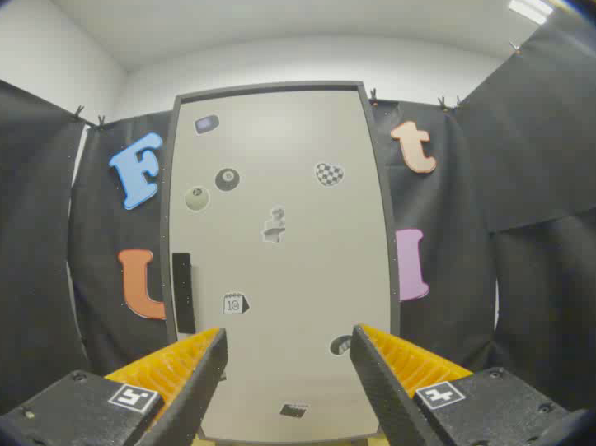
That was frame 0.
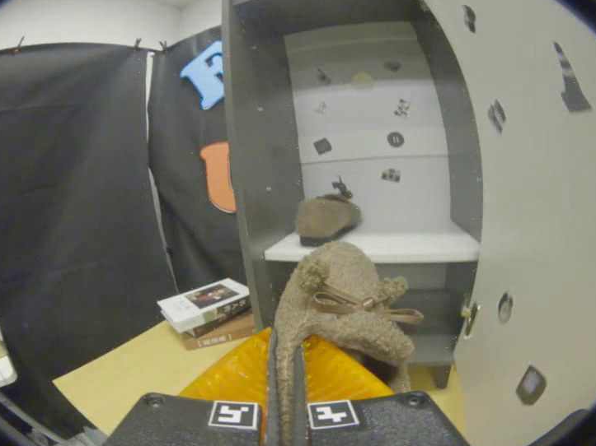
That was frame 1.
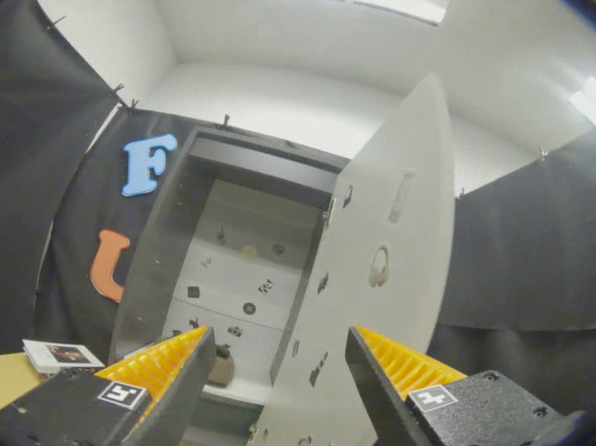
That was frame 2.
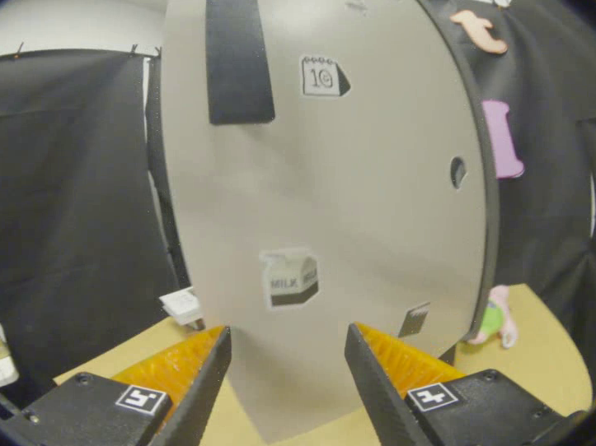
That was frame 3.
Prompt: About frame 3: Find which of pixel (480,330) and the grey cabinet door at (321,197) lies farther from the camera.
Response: pixel (480,330)

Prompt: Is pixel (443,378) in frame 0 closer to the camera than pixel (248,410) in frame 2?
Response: yes

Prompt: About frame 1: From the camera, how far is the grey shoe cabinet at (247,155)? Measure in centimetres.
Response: about 39 cm

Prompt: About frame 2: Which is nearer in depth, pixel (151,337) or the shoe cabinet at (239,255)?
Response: pixel (151,337)

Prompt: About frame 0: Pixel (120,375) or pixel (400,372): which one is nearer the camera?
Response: pixel (120,375)

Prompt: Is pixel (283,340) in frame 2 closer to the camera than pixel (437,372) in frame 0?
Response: no

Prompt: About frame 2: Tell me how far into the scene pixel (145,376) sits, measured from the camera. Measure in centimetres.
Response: about 8 cm

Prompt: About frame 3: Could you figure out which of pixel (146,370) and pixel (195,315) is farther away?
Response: pixel (195,315)

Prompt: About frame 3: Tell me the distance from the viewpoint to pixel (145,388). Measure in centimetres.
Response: about 7 cm

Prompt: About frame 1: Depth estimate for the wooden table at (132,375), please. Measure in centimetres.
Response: about 46 cm

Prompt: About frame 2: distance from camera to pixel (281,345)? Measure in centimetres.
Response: about 69 cm

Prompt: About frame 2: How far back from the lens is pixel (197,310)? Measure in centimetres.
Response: about 71 cm

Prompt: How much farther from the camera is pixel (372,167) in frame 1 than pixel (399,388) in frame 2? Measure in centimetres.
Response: 52 cm

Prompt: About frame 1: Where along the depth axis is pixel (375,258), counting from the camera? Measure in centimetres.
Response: about 38 cm

